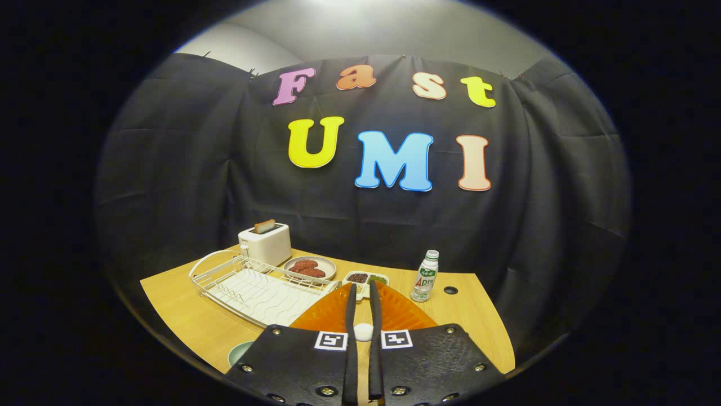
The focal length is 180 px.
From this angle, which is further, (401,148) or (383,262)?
(383,262)

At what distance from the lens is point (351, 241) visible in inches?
34.46

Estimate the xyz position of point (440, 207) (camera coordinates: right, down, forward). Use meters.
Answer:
(0.333, -0.017, 0.778)

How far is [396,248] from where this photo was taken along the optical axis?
2.760ft

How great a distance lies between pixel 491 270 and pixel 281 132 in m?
1.40

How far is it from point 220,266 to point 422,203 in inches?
33.66

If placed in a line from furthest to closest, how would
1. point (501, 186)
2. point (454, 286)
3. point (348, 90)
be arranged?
point (348, 90)
point (501, 186)
point (454, 286)

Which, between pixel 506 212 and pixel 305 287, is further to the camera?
pixel 506 212

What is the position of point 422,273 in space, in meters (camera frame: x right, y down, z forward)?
(0.161, 0.206, 0.485)

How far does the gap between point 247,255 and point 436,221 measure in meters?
0.79

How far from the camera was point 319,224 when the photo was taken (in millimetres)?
888

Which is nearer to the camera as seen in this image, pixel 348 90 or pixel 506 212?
pixel 506 212

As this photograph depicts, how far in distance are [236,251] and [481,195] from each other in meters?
1.21

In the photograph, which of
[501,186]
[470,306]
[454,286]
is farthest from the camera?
[501,186]

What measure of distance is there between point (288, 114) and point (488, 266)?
4.633 ft

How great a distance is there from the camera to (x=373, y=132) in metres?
0.78

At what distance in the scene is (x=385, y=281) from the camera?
0.61 metres

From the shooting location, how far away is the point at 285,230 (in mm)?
702

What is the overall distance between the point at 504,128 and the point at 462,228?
25.31 inches

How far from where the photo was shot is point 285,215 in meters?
0.90

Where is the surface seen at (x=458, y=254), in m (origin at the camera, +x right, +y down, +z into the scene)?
(0.441, 0.242, 0.786)

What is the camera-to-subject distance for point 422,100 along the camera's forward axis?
71.3 cm

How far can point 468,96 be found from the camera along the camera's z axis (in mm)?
662
